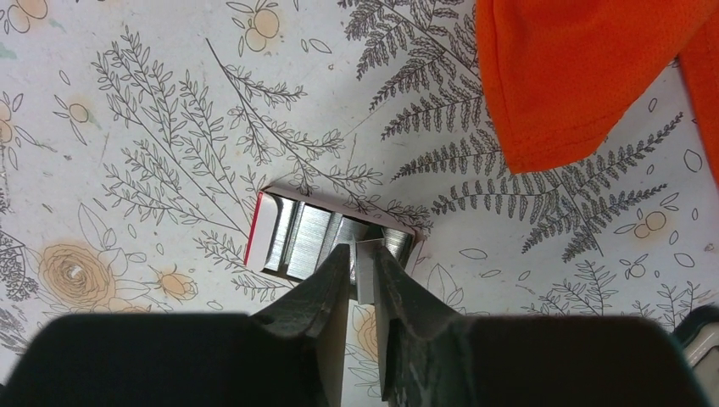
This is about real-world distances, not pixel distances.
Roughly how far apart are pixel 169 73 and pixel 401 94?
0.10 m

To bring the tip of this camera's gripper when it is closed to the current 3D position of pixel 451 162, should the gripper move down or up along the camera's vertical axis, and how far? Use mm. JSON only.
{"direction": "up", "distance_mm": 37}

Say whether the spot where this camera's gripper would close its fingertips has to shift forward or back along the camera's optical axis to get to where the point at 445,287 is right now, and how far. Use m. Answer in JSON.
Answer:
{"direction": "forward", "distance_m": 0.024}

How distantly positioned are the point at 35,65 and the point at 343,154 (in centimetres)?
13.5

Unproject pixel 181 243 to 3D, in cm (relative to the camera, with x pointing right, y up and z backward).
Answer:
(-8.9, -1.8, -17.8)

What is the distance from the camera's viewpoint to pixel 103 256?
18.5 centimetres

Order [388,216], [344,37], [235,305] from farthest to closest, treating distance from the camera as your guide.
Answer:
1. [235,305]
2. [388,216]
3. [344,37]

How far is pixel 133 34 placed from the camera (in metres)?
0.14

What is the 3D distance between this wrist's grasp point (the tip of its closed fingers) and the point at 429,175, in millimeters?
43

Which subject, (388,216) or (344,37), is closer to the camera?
(344,37)

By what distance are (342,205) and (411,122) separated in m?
0.05

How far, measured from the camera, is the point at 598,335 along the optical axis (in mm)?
32

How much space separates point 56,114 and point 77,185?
0.03 metres

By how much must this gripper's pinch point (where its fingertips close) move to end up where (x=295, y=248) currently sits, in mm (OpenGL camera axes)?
(-29, 0, -15)

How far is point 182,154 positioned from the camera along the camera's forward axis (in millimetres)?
161

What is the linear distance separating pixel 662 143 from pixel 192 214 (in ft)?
0.66

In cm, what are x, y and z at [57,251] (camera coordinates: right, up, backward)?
(-15.7, -2.2, -18.6)

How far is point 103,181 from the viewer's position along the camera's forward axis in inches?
6.66

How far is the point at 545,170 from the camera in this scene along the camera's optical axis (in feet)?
0.49

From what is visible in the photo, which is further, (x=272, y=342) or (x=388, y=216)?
(x=388, y=216)

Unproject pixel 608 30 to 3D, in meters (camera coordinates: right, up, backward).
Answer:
(0.078, 0.056, -0.115)

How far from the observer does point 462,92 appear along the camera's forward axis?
142 mm

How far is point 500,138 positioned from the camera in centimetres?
14.2

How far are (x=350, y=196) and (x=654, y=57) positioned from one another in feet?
0.38

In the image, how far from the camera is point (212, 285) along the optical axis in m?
0.18

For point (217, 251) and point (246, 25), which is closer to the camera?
point (246, 25)

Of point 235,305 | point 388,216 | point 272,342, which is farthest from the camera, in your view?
point 235,305
